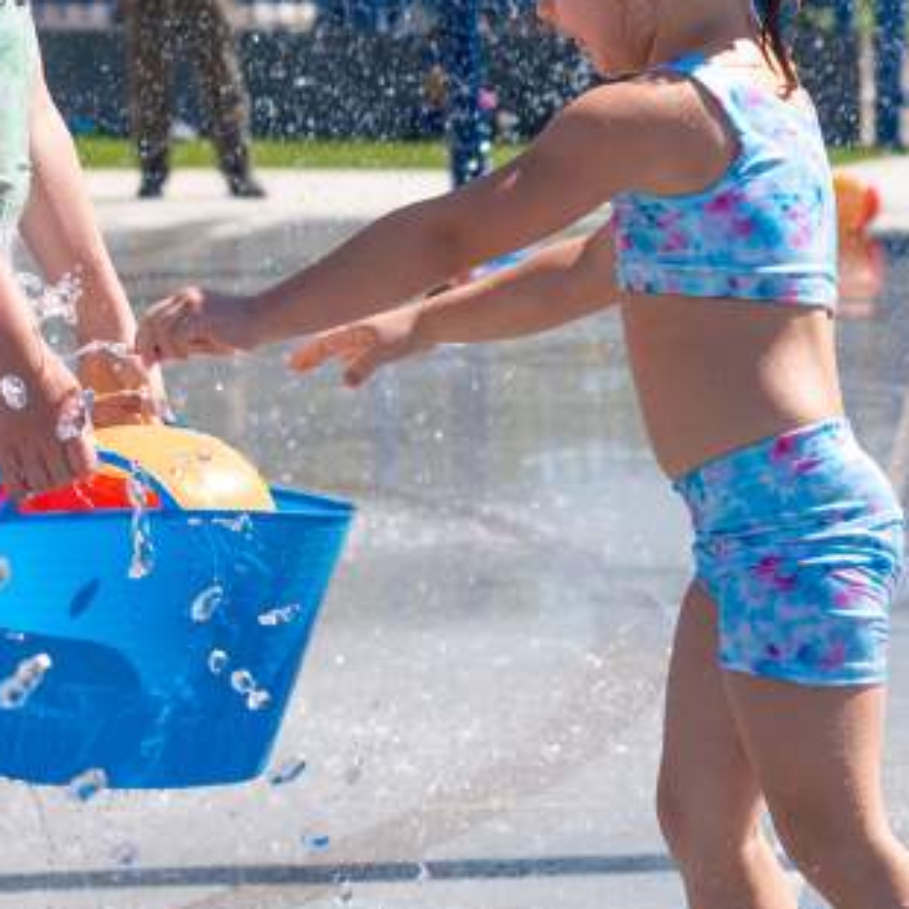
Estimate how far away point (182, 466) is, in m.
3.414
